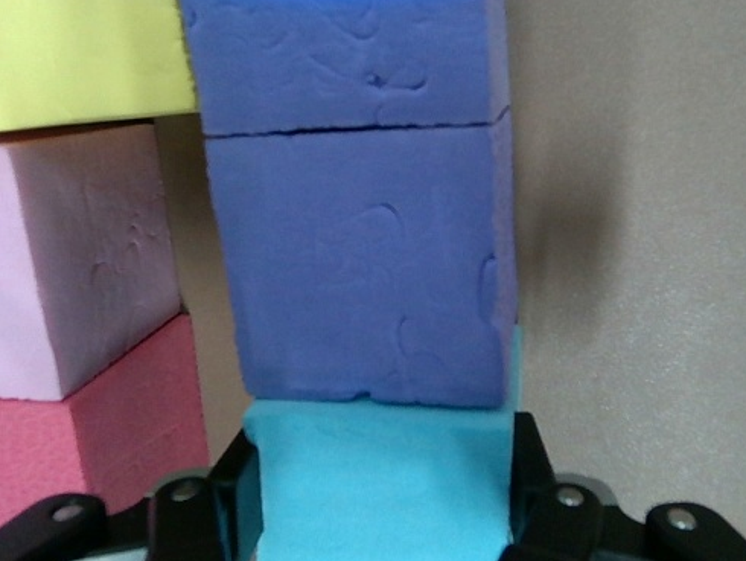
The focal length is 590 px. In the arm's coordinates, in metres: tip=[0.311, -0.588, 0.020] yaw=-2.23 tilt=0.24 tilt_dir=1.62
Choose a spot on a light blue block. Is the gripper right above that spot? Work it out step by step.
Light blue block: pixel (381, 503)
Where the gripper would land: (394, 458)
Error right in the image ≈ 0.005 m, after correcting for the viewing angle (in raw pixels, the point is left of the landing spot)
Error up in the image ≈ 0.009 m, after correcting for the viewing angle (in raw pixels, the point is below the landing spot)
Image right, in the arm's axes = (cos(yaw), sin(yaw)) = (cos(-2.23), sin(-2.23)) = (-0.612, -0.790)
Image up, in the arm's axes = (-sin(yaw), cos(yaw)) = (0.790, -0.612)
Move = error right · image right + error up · image up = 0.005 · (-0.612, -0.790) + 0.009 · (0.790, -0.612) = (0.004, -0.009) m
Goal = tip + move = (0.311, -0.588) + (0.004, -0.009) = (0.315, -0.597) m
Length of the move = √(0.004² + (-0.009)²) = 0.010 m
Lined up (within 0.02 m)? 0.010 < 0.02, so yes
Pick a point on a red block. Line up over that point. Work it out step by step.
Red block: pixel (25, 465)
Where the gripper would land: (394, 458)
Error right in the image ≈ -0.086 m
Error up in the image ≈ 0.012 m
Image right, in the arm's axes = (cos(yaw), sin(yaw)) = (cos(-2.23), sin(-2.23)) = (-0.612, -0.790)
Image up, in the arm's axes = (-sin(yaw), cos(yaw)) = (0.790, -0.612)
Move = error right · image right + error up · image up = -0.086 · (-0.612, -0.790) + 0.012 · (0.790, -0.612) = (0.062, 0.061) m
Goal = tip + move = (0.311, -0.588) + (0.062, 0.061) = (0.373, -0.527) m
Length of the move = √(0.062² + 0.061²) = 0.087 m
Lined up before the move (within 0.02 m)? 0.087 ≥ 0.02, so no
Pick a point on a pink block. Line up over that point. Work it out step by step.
Pink block: pixel (54, 259)
Where the gripper would land: (394, 458)
Error right in the image ≈ -0.073 m
Error up in the image ≈ 0.063 m
Image right, in the arm's axes = (cos(yaw), sin(yaw)) = (cos(-2.23), sin(-2.23)) = (-0.612, -0.790)
Image up, in the arm's axes = (-sin(yaw), cos(yaw)) = (0.790, -0.612)
Move = error right · image right + error up · image up = -0.073 · (-0.612, -0.790) + 0.063 · (0.790, -0.612) = (0.094, 0.019) m
Goal = tip + move = (0.311, -0.588) + (0.094, 0.019) = (0.405, -0.569) m
Length of the move = √(0.094² + 0.019²) = 0.096 m
Lined up before the move (within 0.02 m)? 0.096 ≥ 0.02, so no
